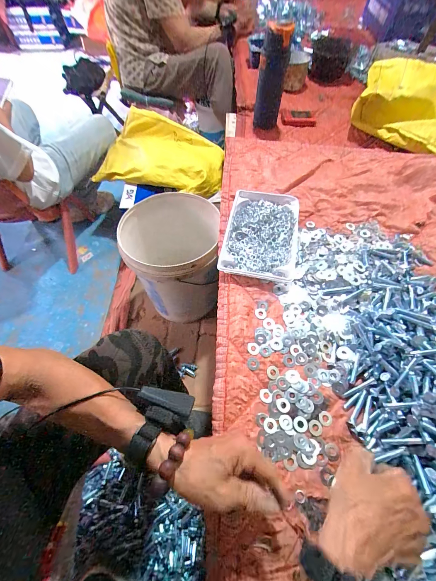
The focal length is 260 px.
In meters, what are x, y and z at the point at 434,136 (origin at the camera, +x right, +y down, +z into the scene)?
(0.560, -0.398, 0.667)

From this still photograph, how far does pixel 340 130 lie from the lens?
75.6 cm

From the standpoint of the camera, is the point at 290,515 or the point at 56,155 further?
the point at 56,155

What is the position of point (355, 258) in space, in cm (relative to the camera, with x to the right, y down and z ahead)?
(27.8, -6.5, 52.1)

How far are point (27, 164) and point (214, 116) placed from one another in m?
0.80

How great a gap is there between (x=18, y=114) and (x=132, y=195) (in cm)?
46.3

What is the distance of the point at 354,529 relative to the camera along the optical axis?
0.829ft

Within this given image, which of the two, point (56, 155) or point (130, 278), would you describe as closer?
point (56, 155)

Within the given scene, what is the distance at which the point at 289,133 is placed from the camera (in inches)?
30.72

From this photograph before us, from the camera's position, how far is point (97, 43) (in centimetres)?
104.7

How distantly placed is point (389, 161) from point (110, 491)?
43.89 inches

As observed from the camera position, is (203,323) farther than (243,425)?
Yes

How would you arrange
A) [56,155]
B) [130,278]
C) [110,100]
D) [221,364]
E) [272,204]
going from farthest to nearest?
[110,100]
[130,278]
[56,155]
[272,204]
[221,364]

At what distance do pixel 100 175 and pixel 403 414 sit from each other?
3.414 feet

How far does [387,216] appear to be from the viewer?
59.5 cm

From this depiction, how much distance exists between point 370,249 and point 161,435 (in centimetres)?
51.7

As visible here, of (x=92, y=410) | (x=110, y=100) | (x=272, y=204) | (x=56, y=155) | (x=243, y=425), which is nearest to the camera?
(x=92, y=410)

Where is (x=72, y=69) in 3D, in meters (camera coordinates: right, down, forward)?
(-0.562, -0.853, 0.996)

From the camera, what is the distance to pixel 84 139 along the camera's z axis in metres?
0.86

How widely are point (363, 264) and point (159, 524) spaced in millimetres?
763

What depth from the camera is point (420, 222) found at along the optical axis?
1.905ft

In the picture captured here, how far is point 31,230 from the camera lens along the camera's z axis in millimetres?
1093

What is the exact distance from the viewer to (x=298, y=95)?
767 mm
